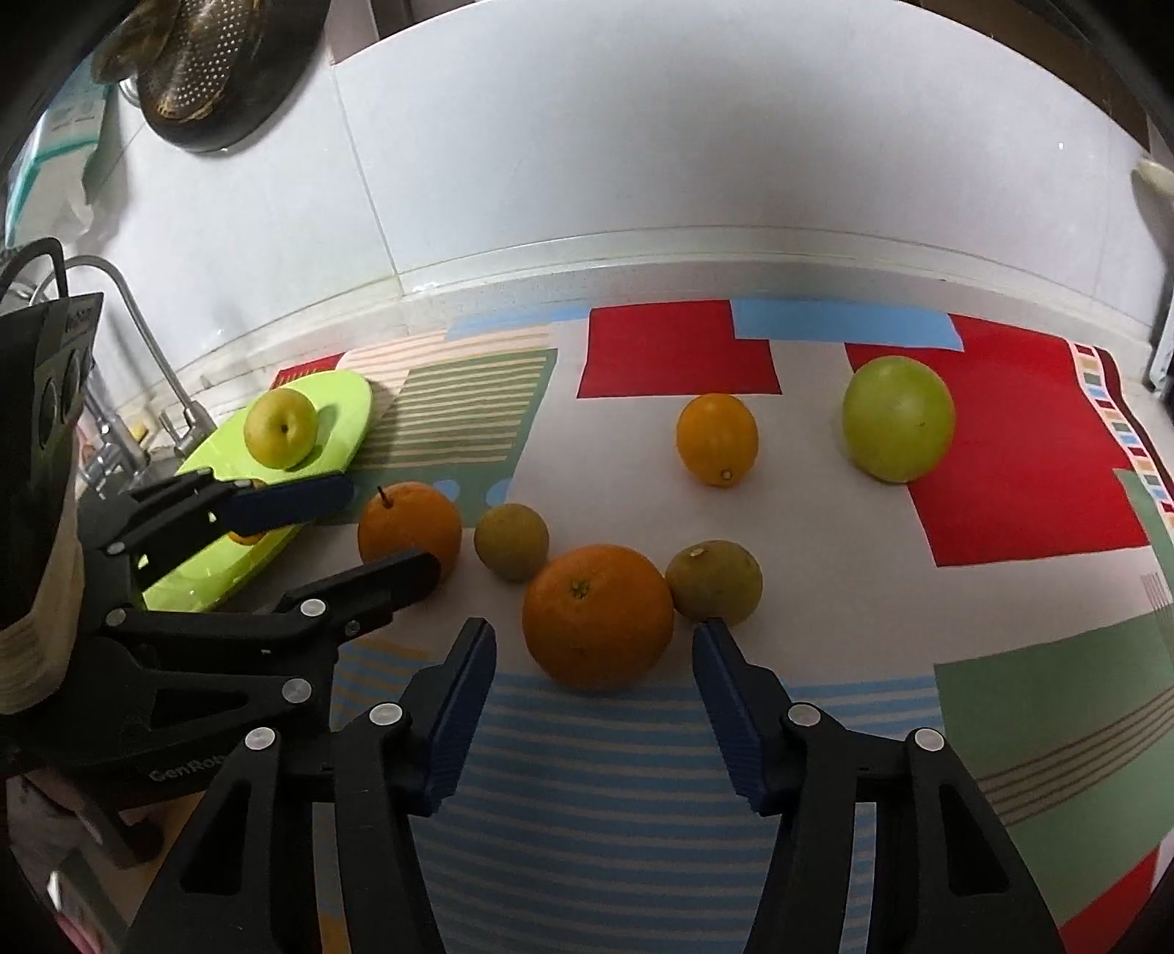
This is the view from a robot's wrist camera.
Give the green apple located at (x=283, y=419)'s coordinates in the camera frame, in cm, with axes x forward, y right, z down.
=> (20.8, -17.4, -4.8)
